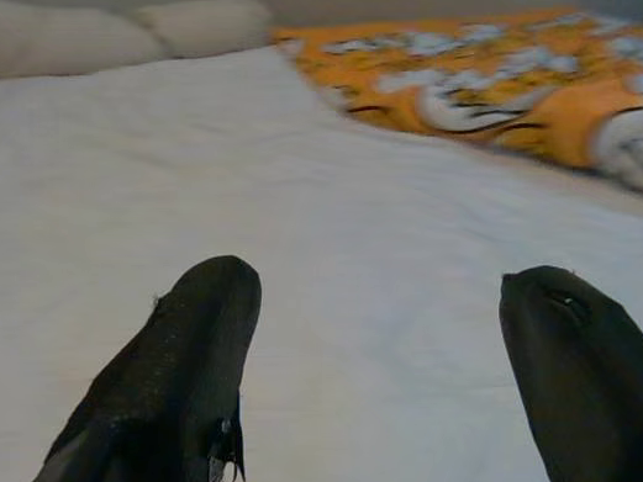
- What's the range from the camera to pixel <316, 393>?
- 33.8 centimetres
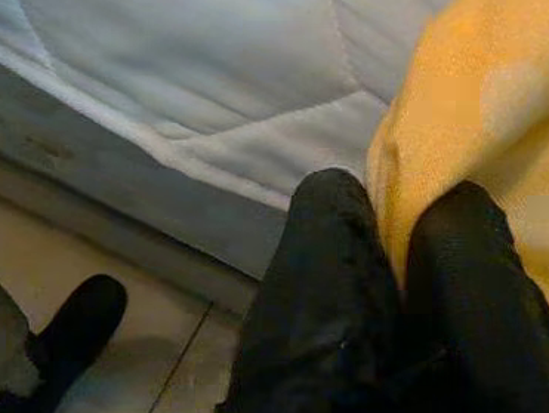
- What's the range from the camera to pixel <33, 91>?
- 29.3 centimetres
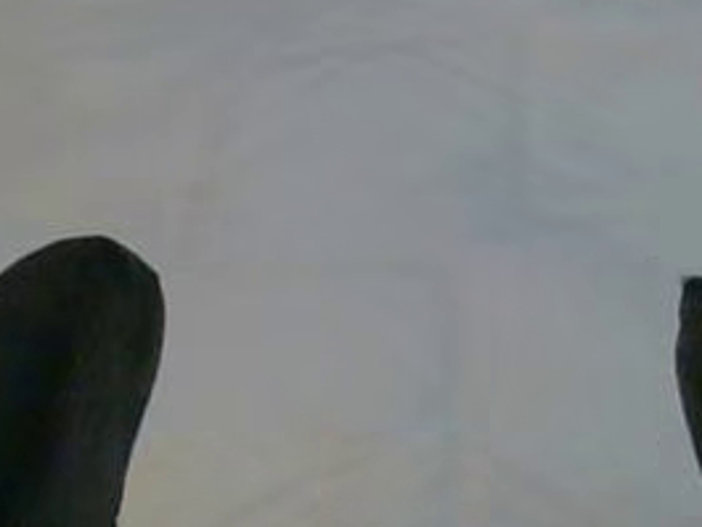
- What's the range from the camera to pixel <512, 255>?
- 33.8 centimetres
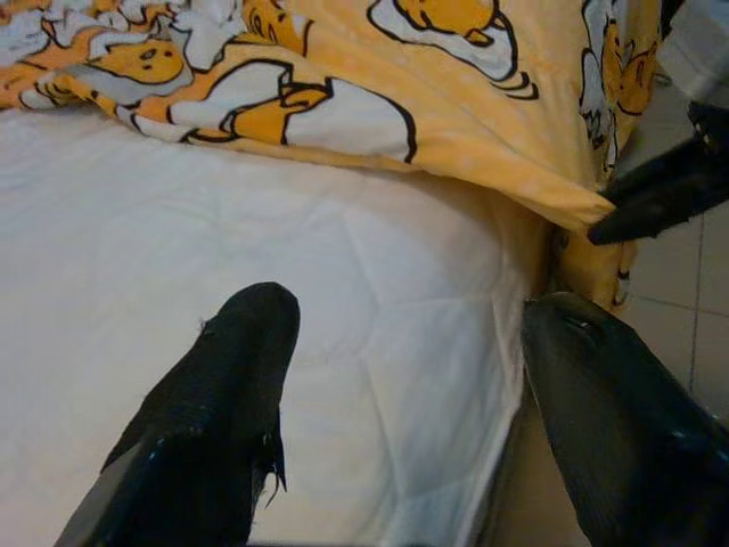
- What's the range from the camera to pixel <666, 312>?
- 88.4 centimetres
